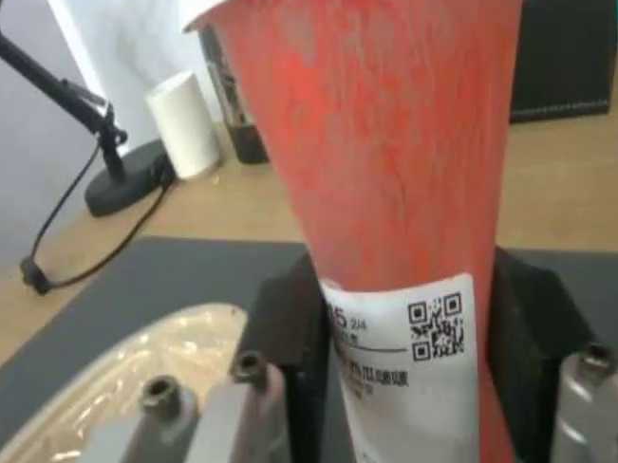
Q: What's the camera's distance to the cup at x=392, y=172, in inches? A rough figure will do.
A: Approximately 3 in.
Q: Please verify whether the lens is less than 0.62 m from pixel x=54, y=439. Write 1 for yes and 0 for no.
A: 1
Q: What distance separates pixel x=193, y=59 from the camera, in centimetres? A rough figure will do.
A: It's 85 cm away.
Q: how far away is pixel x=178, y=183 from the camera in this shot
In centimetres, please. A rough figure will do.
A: Maybe 67 cm.
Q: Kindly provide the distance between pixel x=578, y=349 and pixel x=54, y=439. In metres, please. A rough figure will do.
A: About 0.25 m, straight-line.
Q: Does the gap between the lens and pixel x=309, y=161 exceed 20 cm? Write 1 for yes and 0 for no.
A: 0
